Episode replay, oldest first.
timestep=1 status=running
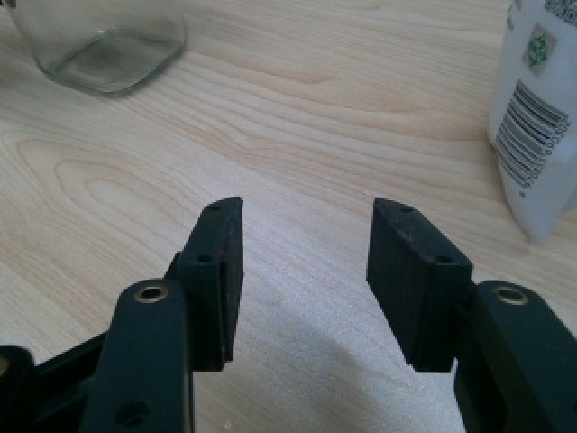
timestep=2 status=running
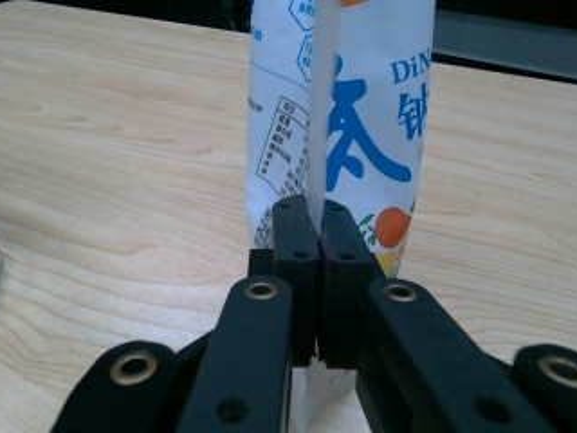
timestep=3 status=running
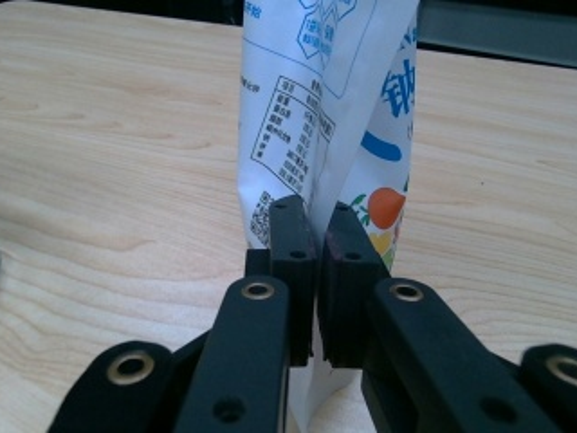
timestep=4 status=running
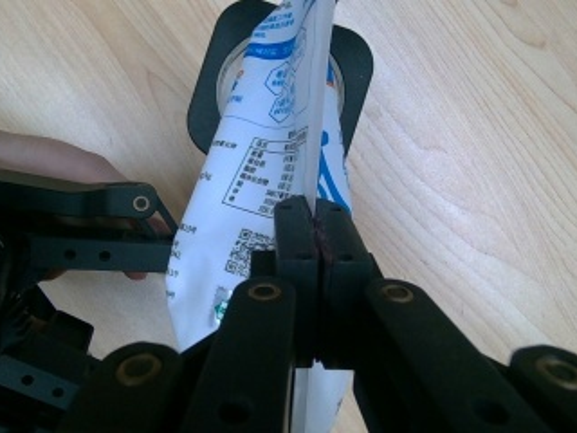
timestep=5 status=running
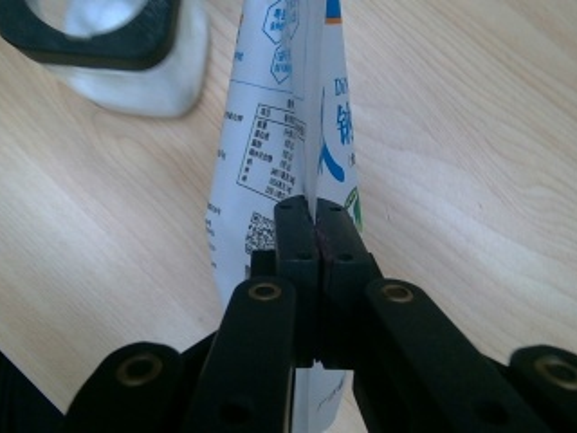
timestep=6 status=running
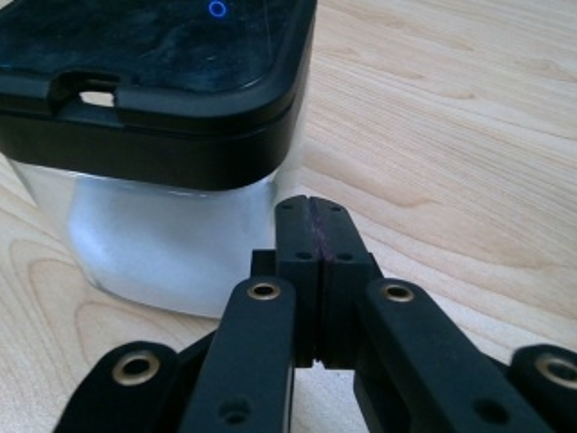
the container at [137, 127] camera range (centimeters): 8
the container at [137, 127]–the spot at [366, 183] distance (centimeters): 13
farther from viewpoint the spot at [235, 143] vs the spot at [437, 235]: spot at [437, 235]
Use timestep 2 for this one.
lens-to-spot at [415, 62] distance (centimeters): 9
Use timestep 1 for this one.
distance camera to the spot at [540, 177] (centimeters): 14
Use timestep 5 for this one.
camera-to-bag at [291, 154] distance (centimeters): 14
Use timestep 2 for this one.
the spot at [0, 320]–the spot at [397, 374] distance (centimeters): 20
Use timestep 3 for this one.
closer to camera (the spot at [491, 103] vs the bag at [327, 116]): bag at [327, 116]
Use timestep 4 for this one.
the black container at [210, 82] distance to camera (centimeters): 17
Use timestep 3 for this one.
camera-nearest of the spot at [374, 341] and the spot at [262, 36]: spot at [374, 341]
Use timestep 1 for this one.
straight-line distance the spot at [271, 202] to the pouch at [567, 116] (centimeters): 11
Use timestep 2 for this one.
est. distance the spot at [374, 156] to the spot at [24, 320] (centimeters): 18
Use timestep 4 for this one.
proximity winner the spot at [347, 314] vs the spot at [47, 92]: spot at [347, 314]
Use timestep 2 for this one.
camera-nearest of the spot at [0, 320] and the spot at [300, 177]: spot at [300, 177]
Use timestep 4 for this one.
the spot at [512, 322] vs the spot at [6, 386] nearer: spot at [6, 386]
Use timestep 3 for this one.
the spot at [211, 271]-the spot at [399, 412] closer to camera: spot at [399, 412]
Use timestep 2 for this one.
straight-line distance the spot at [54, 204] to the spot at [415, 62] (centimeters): 23
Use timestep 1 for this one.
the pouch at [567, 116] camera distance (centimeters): 12
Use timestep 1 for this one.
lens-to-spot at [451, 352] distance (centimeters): 8
